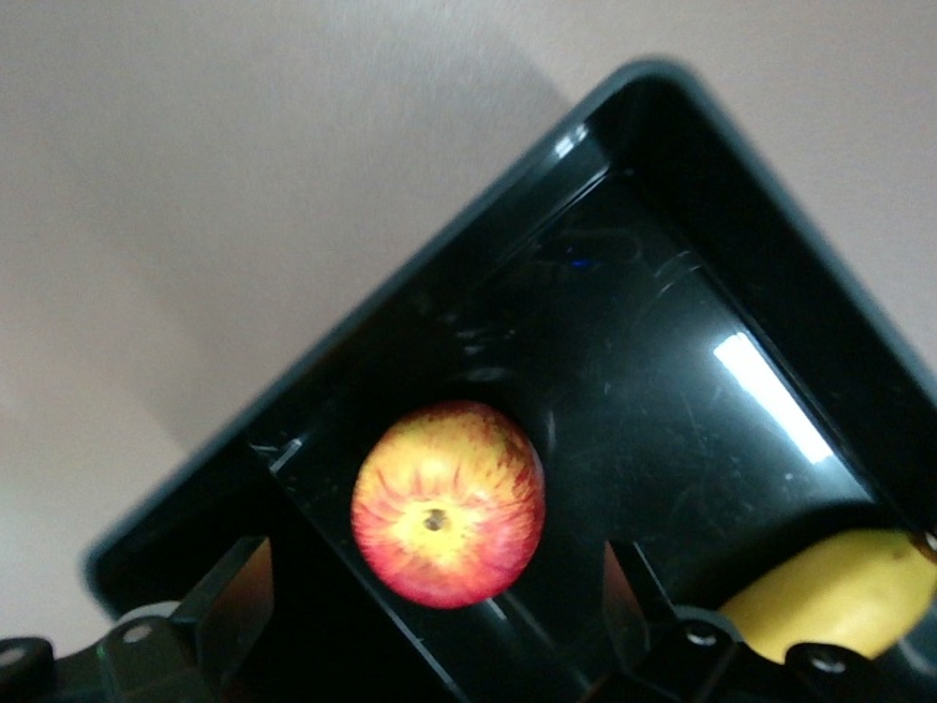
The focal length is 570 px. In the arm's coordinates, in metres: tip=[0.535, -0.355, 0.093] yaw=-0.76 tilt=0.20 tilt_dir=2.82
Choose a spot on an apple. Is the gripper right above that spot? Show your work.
Apple: at (447, 525)
Where the gripper would land: (460, 522)
Offset right in the picture ~ -0.006 m
Offset up in the picture ~ -0.001 m
Picture right, in the arm's axes = (cos(yaw), sin(yaw)) = (cos(-0.76), sin(-0.76)) = (0.725, -0.689)
Picture up, in the arm's axes = (-sin(yaw), cos(yaw)) = (0.689, 0.725)
Move = offset right * picture right + offset up * picture up = -0.006 * (0.725, -0.689) + (-0.001) * (0.689, 0.725) = (-0.005, 0.003) m
Target = tip + move = (0.535, -0.355) + (-0.005, 0.003) = (0.530, -0.352) m
Distance to move = sqrt((-0.005)**2 + 0.003**2) = 0.006 m
Lined up (within 0.02 m)? 0.006 < 0.02, so yes
